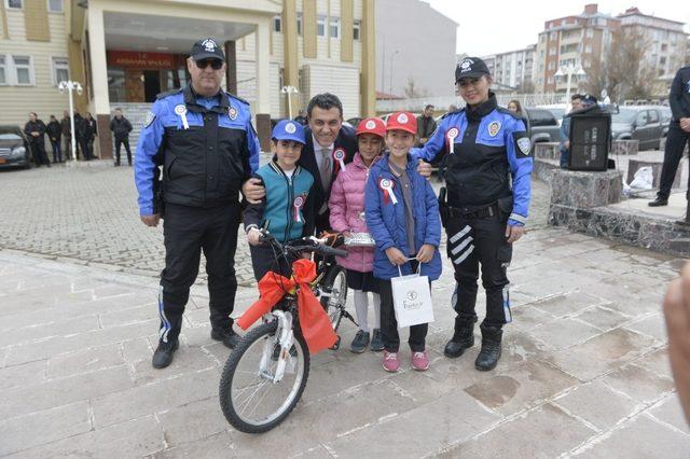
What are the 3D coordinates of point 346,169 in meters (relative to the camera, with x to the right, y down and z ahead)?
(0.01, -0.41, 3.48)

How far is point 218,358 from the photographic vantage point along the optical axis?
3643mm

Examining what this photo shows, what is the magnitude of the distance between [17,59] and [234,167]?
2334cm

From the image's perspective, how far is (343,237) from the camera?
3.33m

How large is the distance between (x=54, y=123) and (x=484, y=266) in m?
19.2

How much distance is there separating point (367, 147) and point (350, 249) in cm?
71

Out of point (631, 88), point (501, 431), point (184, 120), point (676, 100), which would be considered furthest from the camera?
point (631, 88)

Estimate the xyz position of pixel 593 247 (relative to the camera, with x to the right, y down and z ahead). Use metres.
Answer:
(3.10, 0.22, 6.40)

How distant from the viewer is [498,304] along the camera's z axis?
3523 mm

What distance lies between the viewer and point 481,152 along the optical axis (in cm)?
334

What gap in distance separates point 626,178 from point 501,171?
760 centimetres

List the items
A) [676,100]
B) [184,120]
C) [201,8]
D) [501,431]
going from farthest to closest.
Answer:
[201,8] > [676,100] > [184,120] > [501,431]

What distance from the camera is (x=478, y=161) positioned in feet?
11.0

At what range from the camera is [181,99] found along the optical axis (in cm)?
334

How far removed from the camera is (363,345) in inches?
148

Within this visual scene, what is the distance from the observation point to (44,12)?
860 inches

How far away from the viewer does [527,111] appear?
1612 cm

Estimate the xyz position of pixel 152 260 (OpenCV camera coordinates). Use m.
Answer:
(-2.35, 0.37, 6.27)

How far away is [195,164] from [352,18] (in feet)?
92.3

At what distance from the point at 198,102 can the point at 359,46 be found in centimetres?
2814

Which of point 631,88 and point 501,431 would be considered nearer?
point 501,431

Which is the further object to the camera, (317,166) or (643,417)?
(317,166)
